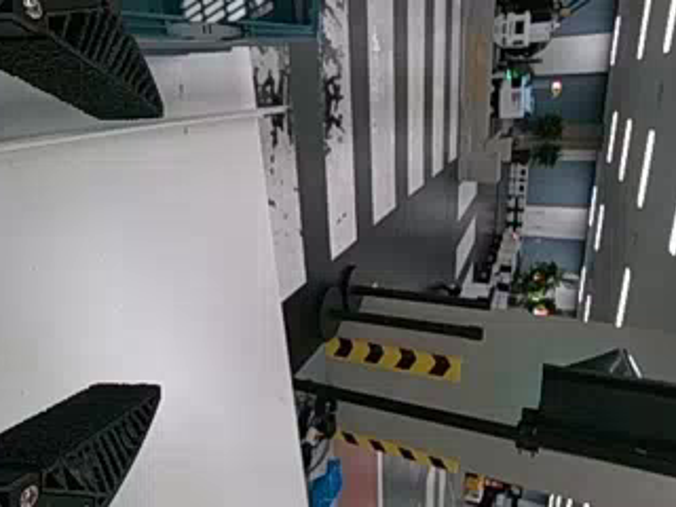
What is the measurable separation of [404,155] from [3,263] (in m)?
3.769

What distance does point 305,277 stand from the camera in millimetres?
2446

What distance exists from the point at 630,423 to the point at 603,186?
11.967 metres

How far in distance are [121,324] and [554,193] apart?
1517.4 centimetres

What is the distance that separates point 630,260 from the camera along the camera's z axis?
25.579ft

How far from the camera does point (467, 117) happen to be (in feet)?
21.124

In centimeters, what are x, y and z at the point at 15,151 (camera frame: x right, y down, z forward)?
(-23.9, -7.6, 33.4)

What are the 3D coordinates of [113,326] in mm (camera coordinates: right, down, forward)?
(-212, 69, 429)

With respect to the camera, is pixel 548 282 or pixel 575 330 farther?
pixel 548 282

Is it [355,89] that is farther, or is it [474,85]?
[474,85]

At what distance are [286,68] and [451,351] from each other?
173.8cm

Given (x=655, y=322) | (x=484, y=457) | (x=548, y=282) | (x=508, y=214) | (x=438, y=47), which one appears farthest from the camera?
(x=508, y=214)

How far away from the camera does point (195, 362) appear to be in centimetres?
53.9

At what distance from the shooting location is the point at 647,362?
7.965ft

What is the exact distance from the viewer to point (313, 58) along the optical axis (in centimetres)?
229.2

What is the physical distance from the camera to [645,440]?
4.837 ft

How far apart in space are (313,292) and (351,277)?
0.497 metres

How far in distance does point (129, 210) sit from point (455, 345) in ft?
8.113

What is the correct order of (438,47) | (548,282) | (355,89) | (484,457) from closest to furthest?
(484,457)
(355,89)
(438,47)
(548,282)

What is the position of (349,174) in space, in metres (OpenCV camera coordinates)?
(0.071, -0.495, 2.856)

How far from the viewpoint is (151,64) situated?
1.447ft

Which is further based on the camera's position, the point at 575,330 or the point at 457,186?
the point at 457,186

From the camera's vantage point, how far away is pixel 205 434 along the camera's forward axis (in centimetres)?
57.0
